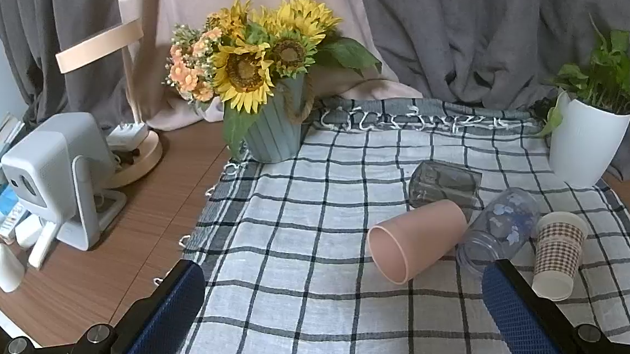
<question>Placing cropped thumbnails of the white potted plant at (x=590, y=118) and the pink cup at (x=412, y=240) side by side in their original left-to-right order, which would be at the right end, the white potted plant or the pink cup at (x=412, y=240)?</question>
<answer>The white potted plant</answer>
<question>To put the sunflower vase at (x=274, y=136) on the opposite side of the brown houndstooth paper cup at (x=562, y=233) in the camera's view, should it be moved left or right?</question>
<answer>Right</answer>
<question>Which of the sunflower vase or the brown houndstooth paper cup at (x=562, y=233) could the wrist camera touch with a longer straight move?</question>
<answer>The sunflower vase</answer>
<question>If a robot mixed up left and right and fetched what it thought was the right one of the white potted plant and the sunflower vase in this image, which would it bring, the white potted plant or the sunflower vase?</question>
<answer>The sunflower vase</answer>
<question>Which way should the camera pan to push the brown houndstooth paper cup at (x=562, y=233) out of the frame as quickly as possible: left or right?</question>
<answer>Left</answer>
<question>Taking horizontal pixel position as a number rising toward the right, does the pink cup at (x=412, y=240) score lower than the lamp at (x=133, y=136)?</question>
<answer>No</answer>
